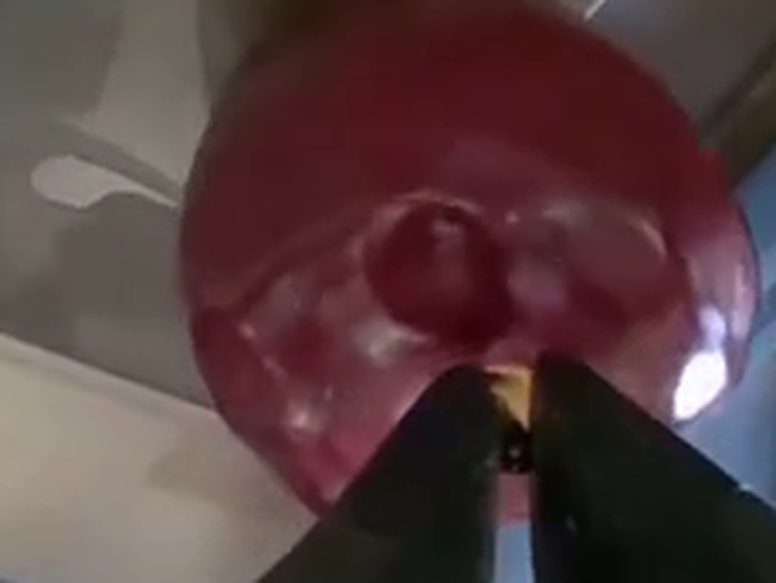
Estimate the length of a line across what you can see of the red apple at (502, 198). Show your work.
True span ≈ 6.6 cm
Opposite edges: (180, 275), (707, 150)
Span in the image = √((707 - 180)² + (275 - 150)²) = 542 px
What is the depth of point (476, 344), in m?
0.118
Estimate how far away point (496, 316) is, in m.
0.118
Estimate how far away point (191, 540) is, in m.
0.270
